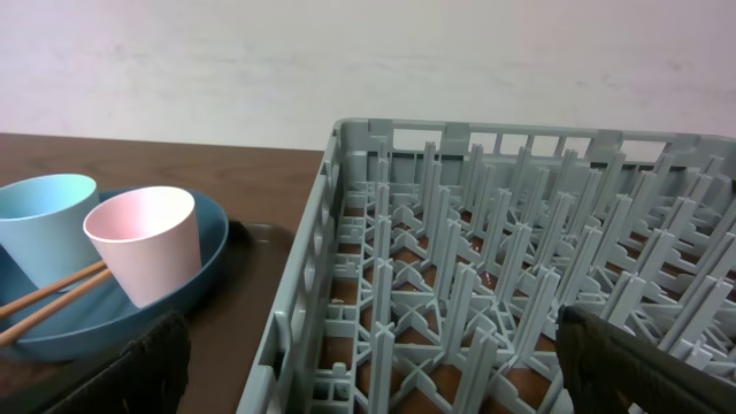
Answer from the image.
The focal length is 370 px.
- Which side should the gripper move toward to decrease its distance from the blue plate @ (106, 309)? Return JSON.
- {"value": "left"}
- Which lateral side of the pink cup, as seen in the photo, are the fingertips on? Return JSON.
- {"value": "right"}
